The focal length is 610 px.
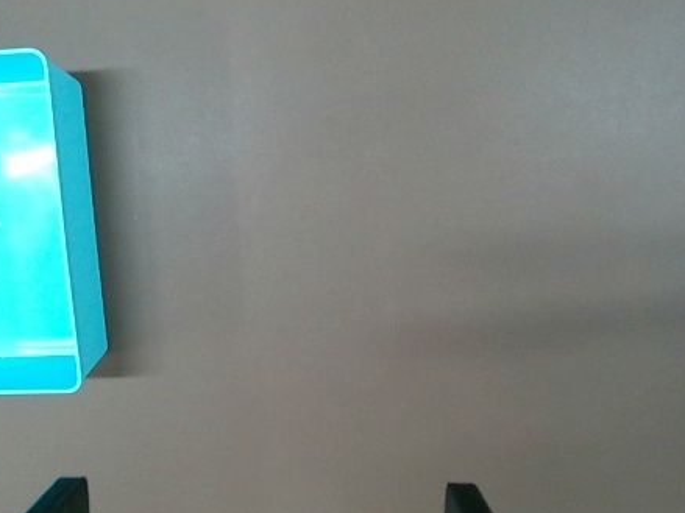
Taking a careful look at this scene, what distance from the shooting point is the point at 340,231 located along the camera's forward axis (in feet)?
2.142

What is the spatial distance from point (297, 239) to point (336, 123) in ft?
0.418

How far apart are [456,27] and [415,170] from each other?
0.485ft

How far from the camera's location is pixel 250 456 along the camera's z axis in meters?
0.681

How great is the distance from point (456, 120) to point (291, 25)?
196 millimetres

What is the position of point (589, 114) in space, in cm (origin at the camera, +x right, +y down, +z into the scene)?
(25.3, -14.5, 64.5)

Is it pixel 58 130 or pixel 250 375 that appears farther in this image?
pixel 250 375

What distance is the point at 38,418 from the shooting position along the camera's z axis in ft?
2.199

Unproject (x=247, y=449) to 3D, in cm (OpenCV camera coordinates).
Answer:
(-11.0, 22.3, 68.0)

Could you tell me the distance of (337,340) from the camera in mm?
667

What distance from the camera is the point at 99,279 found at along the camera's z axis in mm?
641

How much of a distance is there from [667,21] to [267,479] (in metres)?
0.645

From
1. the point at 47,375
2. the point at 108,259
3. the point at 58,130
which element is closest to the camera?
the point at 58,130

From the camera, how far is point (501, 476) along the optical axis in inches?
27.19

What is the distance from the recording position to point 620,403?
68.3 centimetres

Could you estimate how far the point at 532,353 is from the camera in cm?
67.4

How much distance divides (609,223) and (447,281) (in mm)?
180

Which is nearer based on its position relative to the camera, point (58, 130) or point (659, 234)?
point (58, 130)

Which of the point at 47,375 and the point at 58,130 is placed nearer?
the point at 58,130

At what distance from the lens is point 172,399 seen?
671mm

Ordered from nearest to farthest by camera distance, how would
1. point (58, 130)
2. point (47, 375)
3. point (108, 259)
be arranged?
1. point (58, 130)
2. point (47, 375)
3. point (108, 259)

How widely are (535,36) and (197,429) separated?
1.825 feet

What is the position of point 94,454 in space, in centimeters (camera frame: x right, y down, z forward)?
(-29.0, 23.2, 67.7)
